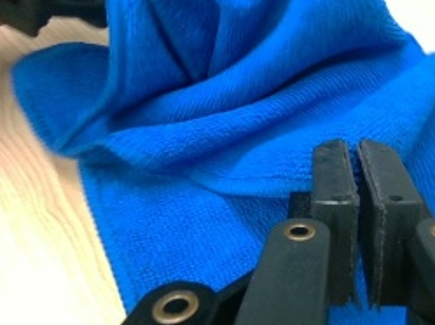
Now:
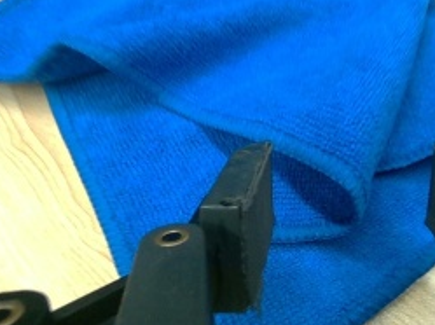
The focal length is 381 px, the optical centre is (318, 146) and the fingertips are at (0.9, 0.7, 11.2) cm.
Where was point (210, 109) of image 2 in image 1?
[233, 177]
